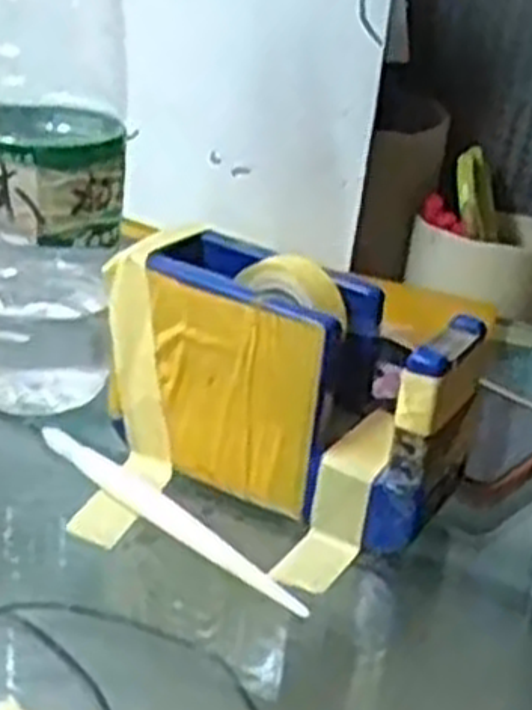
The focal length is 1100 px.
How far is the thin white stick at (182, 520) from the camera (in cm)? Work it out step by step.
Edges: (41, 435), (308, 609)
Real size ~ 11.2 cm
Apparent size = sqrt((308 - 41)**2 + (609 - 435)**2) = 319 px
Depth = focal length * real size / apparent size = 1100 * 11.2 / 319 = 38.6 cm
